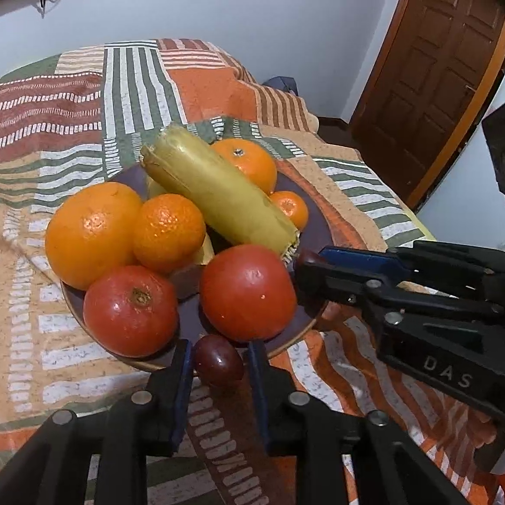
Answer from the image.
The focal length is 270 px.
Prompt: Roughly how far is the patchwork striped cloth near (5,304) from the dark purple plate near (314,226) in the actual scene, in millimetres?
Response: Around 234 mm, point to point.

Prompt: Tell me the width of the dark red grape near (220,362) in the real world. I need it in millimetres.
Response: Looks like 27 mm.

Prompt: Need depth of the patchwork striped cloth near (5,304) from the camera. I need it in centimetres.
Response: Somewhere near 14.0 cm.

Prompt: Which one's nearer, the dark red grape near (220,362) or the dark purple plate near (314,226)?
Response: I'd say the dark red grape.

